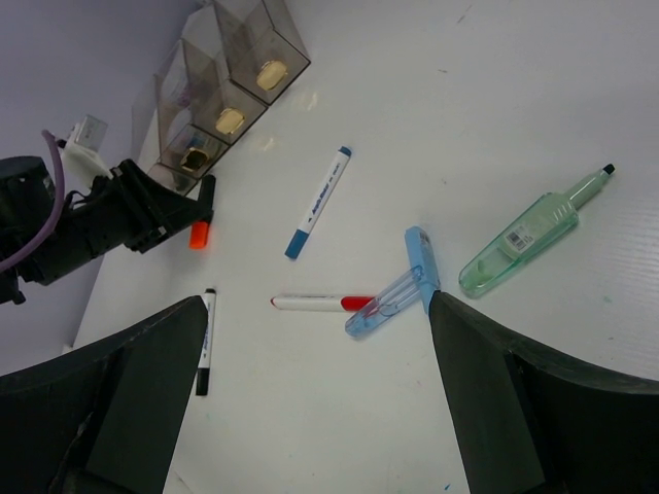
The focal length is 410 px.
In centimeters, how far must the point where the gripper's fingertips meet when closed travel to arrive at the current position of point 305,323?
23.5

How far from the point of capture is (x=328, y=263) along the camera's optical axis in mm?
378

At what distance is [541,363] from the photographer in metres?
0.080

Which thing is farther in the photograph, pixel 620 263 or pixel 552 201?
pixel 552 201

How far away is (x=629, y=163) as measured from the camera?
240 millimetres

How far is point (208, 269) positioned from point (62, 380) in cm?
45.1

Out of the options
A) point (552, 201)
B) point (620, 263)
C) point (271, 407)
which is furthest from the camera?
point (271, 407)

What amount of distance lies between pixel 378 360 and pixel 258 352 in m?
0.144

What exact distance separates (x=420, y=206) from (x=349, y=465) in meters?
0.209

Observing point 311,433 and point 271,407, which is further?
point 271,407

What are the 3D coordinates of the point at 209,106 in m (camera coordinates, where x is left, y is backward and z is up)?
(0.150, -0.498, 0.177)

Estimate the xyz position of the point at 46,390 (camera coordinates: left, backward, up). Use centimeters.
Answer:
(4.8, -6.8, -2.4)

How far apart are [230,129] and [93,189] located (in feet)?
0.576

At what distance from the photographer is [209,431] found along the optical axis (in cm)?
42.7

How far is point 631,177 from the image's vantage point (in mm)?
237

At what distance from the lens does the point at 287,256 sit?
41.8 cm

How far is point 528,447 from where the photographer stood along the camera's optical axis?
0.245 ft

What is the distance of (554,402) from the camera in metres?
0.066

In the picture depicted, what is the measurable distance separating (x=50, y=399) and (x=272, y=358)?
33.6 cm

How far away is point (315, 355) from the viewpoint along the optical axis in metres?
0.359

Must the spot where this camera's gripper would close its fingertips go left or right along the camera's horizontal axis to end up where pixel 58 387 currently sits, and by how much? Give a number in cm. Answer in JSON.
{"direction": "left", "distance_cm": 4.2}

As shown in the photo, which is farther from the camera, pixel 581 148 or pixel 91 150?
pixel 91 150

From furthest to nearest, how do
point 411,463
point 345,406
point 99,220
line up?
point 99,220 > point 345,406 > point 411,463

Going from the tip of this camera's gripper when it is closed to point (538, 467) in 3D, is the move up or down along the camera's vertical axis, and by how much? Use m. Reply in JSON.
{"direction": "down", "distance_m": 0.019}

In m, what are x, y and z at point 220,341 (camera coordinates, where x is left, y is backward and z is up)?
(0.124, -0.455, -0.102)

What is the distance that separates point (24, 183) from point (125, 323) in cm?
32.3

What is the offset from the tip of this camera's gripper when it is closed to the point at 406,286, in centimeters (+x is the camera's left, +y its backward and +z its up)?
(-6.0, -14.9, -0.7)
